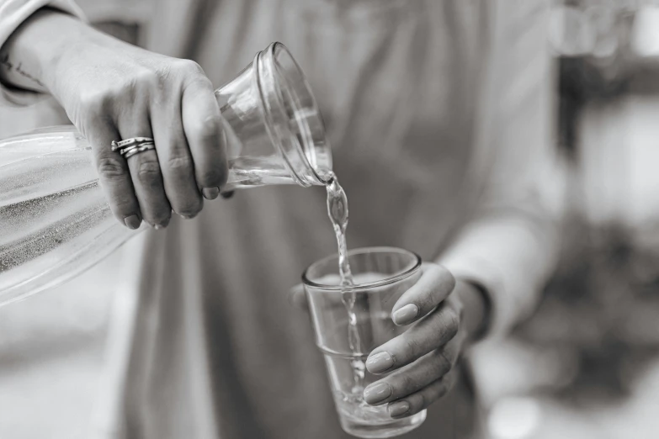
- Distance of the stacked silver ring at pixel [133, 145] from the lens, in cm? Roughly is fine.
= 47
